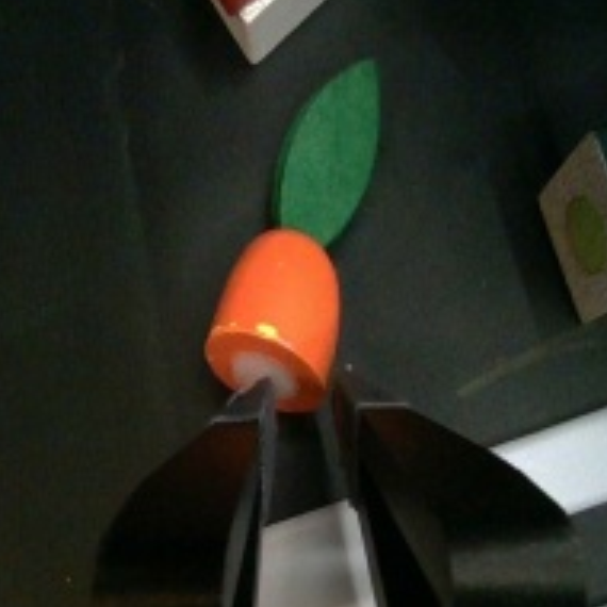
Q1. What's the z-distance of the black table at pixel 30,218 from the camera? (in centimeters) Reply in plain English.
A1. Looks like 18.5 cm.

Q2. how far away is pixel 43,420 from the black table at pixel 30,218
(in centimeters) Reply in plain English.
A2. It comes to 5.8 cm.

Q3. In this picture, how far from the camera is pixel 474,365? (in centimeters) Reply in plain English.
A3. Pixel 474,365 sits about 16.6 cm away.

Q4. Please determine whether pixel 512,480 is closer to the camera than pixel 576,464. Write 1 for yes and 0 for no.
A4. 1

Q5. Estimate depth: pixel 301,170. (in centimeters) Reply in plain English.
A5. Roughly 17.3 cm.

Q6. Camera distance of pixel 225,484? (in centimeters) Reply in plain English.
A6. Somewhere near 8.6 cm.

